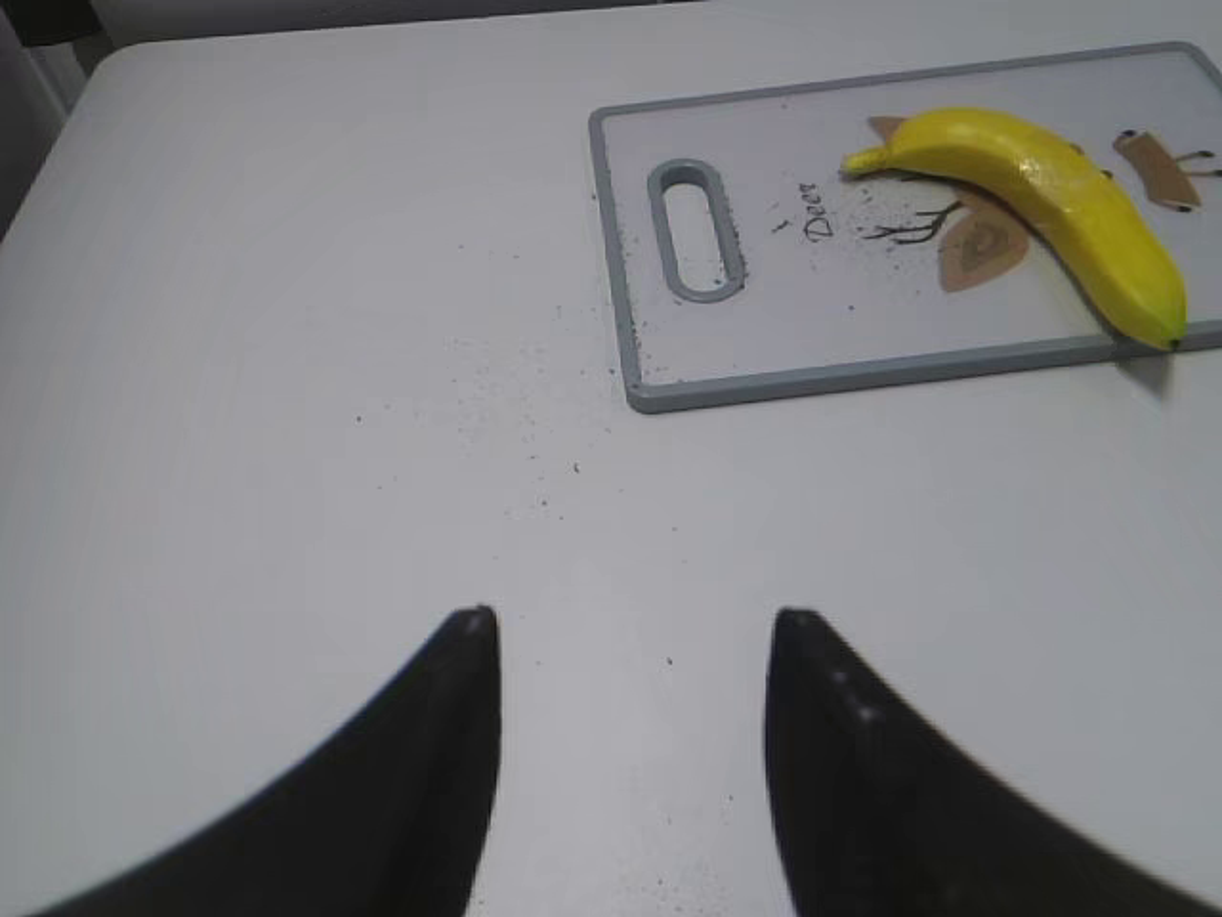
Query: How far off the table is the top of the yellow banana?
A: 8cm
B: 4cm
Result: B
